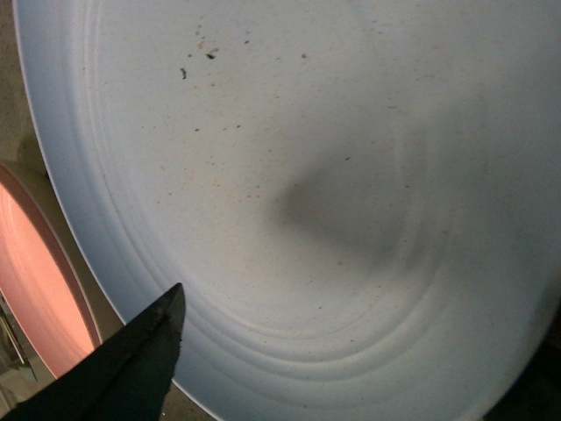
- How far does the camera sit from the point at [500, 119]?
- That's 7.4 cm.
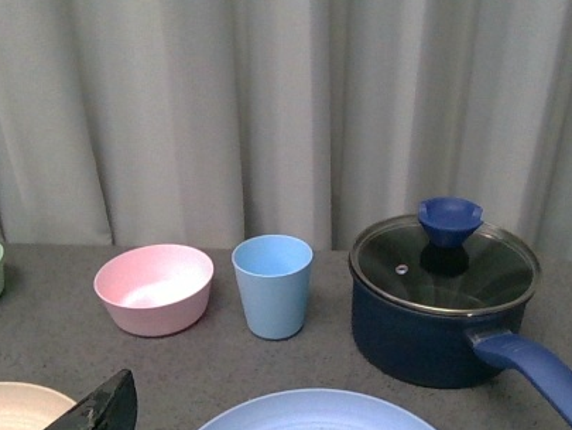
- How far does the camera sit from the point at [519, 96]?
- That's 63.4 cm.
